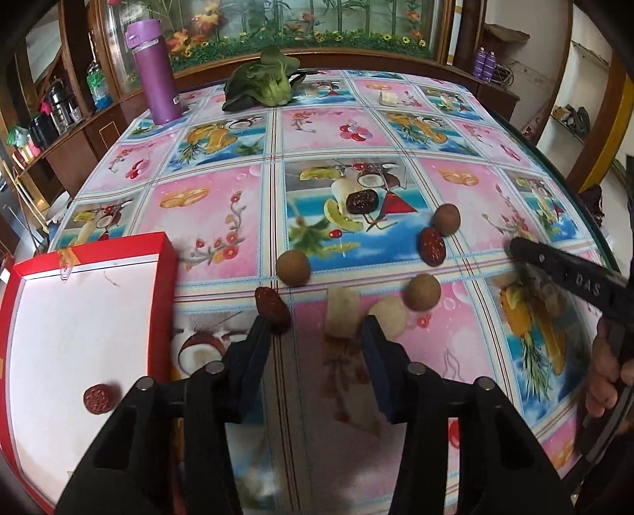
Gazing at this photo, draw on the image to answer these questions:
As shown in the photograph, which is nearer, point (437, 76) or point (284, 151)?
point (284, 151)

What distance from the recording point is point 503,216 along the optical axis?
0.644 feet

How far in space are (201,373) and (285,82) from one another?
1.243 ft

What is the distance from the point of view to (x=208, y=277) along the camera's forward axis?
0.525ft

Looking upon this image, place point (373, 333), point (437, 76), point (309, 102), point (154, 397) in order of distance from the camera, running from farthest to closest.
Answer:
point (437, 76), point (309, 102), point (373, 333), point (154, 397)

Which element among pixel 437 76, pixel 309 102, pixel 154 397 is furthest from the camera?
pixel 437 76

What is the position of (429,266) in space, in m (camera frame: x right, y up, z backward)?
(0.083, -0.004, -0.163)

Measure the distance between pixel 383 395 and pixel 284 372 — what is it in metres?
0.067

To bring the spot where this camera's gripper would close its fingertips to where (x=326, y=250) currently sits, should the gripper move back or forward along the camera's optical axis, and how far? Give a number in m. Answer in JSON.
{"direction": "forward", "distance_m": 0.041}

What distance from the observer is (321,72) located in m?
0.411

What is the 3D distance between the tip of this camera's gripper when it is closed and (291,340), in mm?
18

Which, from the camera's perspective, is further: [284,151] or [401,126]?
[401,126]

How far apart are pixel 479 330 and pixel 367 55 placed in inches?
51.26

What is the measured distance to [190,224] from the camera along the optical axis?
188 millimetres

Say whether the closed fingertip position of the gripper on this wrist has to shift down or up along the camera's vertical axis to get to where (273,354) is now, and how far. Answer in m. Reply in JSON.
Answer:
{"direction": "down", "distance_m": 0.019}

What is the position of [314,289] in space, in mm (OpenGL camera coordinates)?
(0, -18, -155)

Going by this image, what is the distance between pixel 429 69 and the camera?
0.922m

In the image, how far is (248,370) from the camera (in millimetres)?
80

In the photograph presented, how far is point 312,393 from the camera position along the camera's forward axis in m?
0.119

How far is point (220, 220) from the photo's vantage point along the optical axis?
0.620 ft

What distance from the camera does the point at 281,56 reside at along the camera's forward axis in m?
0.282

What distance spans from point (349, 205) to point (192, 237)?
12.8 cm

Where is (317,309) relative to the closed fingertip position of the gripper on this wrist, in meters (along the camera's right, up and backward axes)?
(0.002, 0.005, -0.016)

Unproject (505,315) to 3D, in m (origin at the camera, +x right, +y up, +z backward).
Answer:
(0.144, -0.041, -0.138)

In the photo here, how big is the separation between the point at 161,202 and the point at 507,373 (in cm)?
33.0

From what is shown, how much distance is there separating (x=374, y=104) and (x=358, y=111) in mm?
57

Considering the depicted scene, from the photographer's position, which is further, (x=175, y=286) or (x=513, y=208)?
(x=513, y=208)
